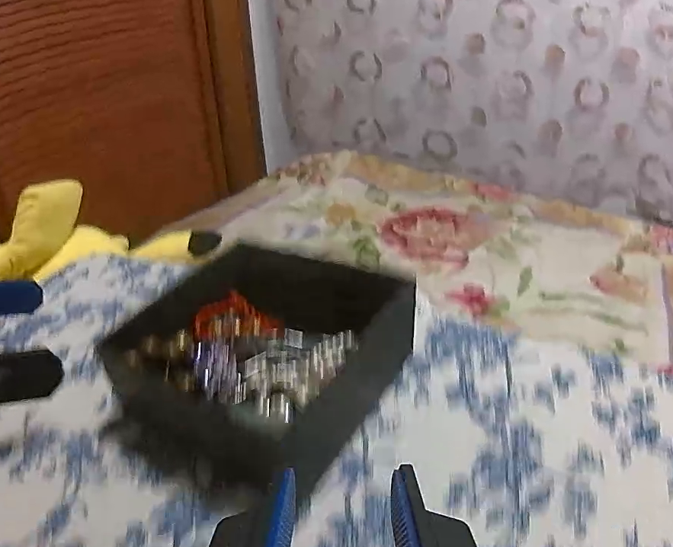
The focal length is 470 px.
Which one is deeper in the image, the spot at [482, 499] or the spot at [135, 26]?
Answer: spot at [135, 26]
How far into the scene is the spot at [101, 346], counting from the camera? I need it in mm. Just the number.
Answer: 225
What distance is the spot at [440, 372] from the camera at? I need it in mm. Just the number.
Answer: 267
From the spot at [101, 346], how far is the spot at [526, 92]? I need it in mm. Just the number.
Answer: 1921
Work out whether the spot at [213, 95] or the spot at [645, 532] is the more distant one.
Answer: spot at [213, 95]
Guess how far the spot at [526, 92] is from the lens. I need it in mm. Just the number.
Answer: 1726
